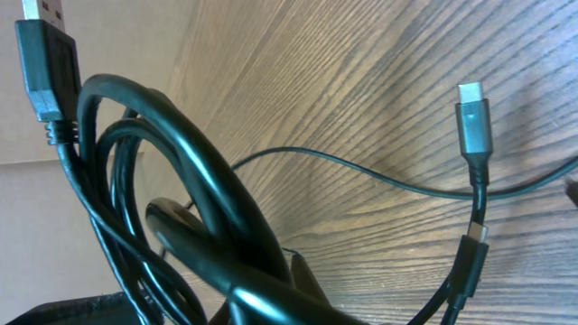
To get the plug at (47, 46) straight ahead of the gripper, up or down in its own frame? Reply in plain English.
In the end effector's frame, the vertical direction toward the plug at (47, 46) is up.
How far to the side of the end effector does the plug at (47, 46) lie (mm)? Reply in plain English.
The left/right displacement of the plug at (47, 46) relative to the tool tip is 118 millimetres to the left.
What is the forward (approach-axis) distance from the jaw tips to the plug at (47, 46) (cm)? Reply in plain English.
For the fingertips to be even with the plug at (47, 46), the arm must advance 8.0 centimetres.
